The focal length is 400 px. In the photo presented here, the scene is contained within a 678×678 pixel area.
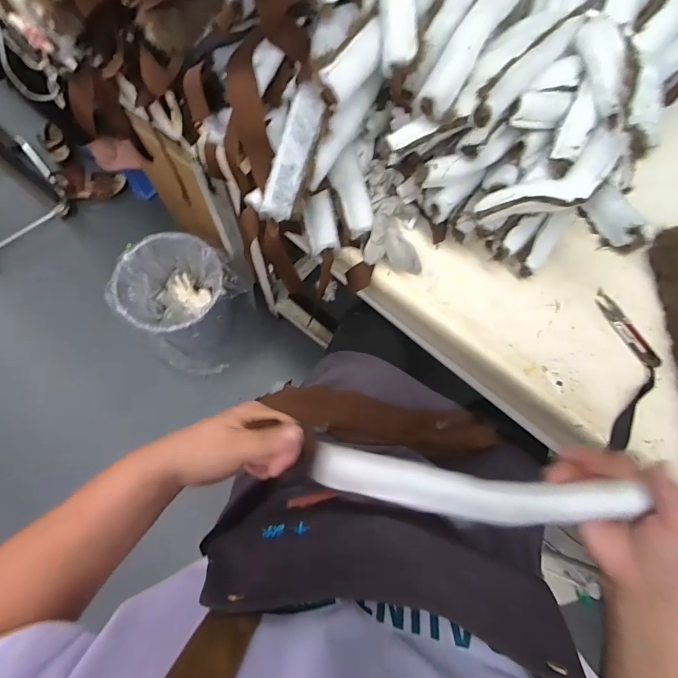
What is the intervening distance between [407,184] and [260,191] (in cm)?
18.2

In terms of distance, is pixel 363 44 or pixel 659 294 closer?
pixel 363 44

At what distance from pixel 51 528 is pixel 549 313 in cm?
54.3

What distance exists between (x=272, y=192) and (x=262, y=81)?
0.338 feet

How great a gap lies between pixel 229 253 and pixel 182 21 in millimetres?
654

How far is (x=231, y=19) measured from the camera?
373mm

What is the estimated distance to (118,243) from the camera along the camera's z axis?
1.505m

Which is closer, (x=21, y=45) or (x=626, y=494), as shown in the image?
(x=626, y=494)

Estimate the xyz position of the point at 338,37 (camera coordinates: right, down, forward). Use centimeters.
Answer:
(-0.1, -31.0, 41.3)

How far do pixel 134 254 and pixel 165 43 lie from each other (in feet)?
2.294

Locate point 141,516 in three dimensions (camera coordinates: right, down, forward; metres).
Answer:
(-0.160, 0.143, 0.324)

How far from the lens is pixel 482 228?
462 mm

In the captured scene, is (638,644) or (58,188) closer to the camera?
(638,644)

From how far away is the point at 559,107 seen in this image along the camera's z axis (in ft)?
1.433

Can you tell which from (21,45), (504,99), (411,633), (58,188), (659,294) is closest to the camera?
(411,633)

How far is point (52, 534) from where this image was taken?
0.294 meters

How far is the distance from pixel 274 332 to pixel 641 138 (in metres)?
1.047

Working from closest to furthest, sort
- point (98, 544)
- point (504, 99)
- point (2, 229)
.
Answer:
point (98, 544) → point (504, 99) → point (2, 229)

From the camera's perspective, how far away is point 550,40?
0.419 m

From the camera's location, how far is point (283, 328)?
4.202ft

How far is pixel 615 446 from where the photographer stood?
444mm

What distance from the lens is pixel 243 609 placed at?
0.235 metres

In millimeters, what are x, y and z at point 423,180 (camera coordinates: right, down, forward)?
(94, -177, 450)
